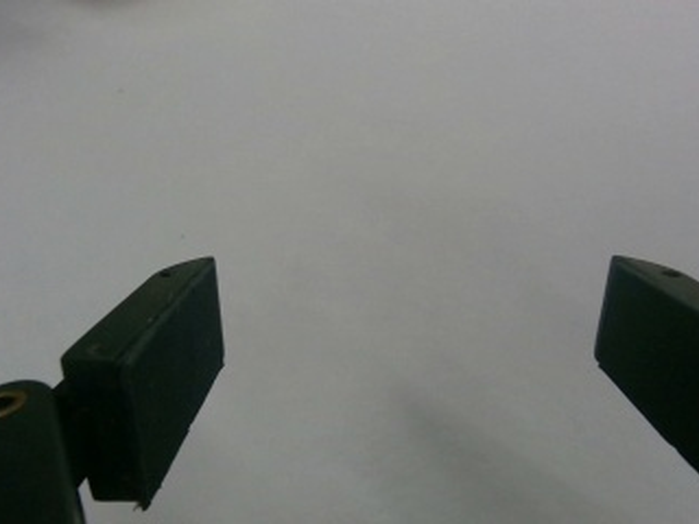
Which one is deeper in the image, the spot at (1,293) or the spot at (241,481)?
(A) the spot at (1,293) (B) the spot at (241,481)

A

Who is nearer to the camera, the spot at (665,164) or the spot at (496,77)?
(A) the spot at (496,77) (B) the spot at (665,164)

B

Checking: how far is the spot at (435,501) from my camera right now?
(A) 6 cm (B) 13 cm (C) 28 cm

B

is the spot at (569,308) further away than 25 cm from cam
(A) Yes (B) No

B

What's the depth to the spot at (219,501)?
(A) 20 cm (B) 14 cm

B

